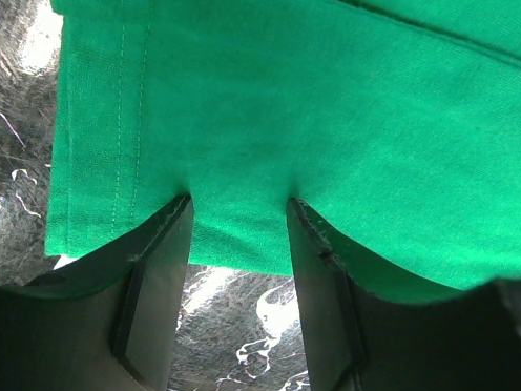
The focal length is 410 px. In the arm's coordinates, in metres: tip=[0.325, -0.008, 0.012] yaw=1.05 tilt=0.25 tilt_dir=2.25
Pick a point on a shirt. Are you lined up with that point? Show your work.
Shirt: pixel (325, 88)
Where the gripper would land: (236, 202)
Gap right in the image: about 0.027 m
Gap up in the image: about 0.048 m
Image right, in the arm's axes = (cos(yaw), sin(yaw)) = (cos(1.05), sin(1.05)) = (0.498, 0.867)
Image up, in the arm's axes = (-sin(yaw), cos(yaw)) = (-0.867, 0.498)
Move = gap right * image right + gap up * image up = 0.027 * (0.498, 0.867) + 0.048 * (-0.867, 0.498) = (-0.028, 0.047) m
Target = tip + move = (0.325, -0.008) + (-0.028, 0.047) = (0.297, 0.039) m
Length of the move = sqrt((-0.028)^2 + 0.047^2) = 0.055 m
Lined up (within 0.02 m)? 0.055 >= 0.02, so no
